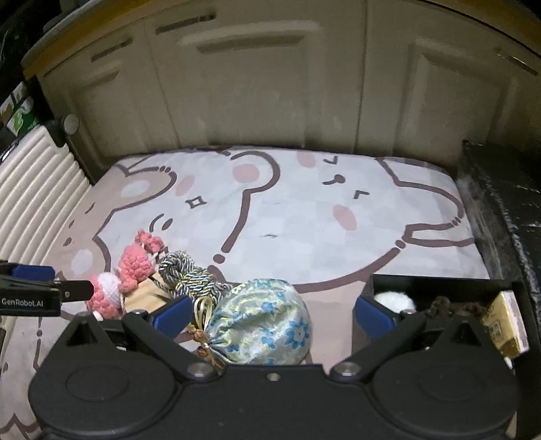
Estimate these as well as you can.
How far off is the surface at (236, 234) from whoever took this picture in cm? Estimated at 32.3 centimeters.
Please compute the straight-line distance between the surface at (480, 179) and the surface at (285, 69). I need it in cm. About 34.1 centimeters, straight-line.
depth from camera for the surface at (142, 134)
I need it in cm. 46.2 centimeters.
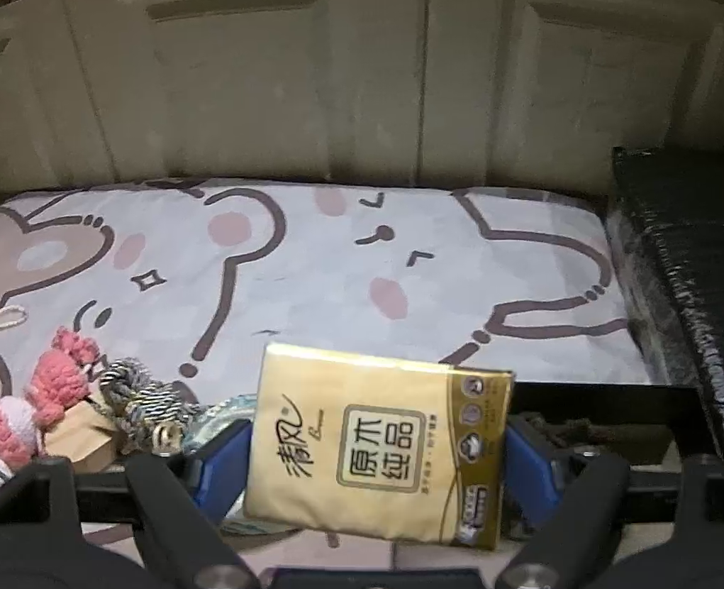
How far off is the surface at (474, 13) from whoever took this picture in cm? Estimated at 40.5 centimeters.
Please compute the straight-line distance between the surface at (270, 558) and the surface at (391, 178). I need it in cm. About 39.2 centimeters, straight-line.
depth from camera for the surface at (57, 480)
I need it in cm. 7.4 centimeters.
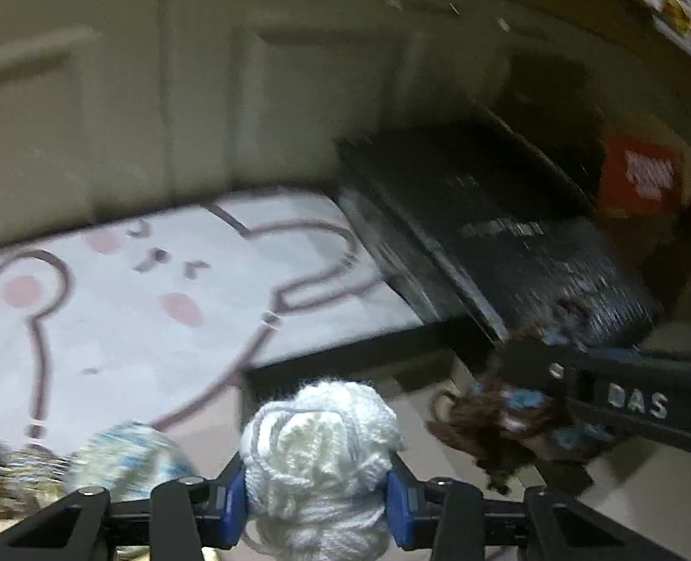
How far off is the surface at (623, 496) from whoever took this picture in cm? Estimated at 53.6 centimeters.
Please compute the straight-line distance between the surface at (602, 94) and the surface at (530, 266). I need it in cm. About 48.8 centimeters, straight-line.
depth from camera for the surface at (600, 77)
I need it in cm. 63.9 centimeters.
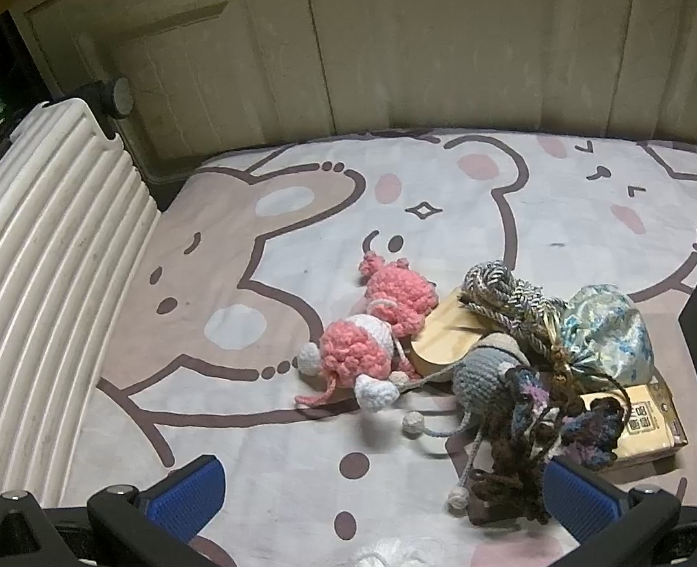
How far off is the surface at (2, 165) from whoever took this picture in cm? Estimated at 37.0 centimeters.
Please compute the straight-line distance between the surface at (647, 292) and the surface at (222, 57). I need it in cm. About 52.4 centimeters, straight-line.
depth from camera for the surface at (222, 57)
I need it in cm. 52.2 centimeters.
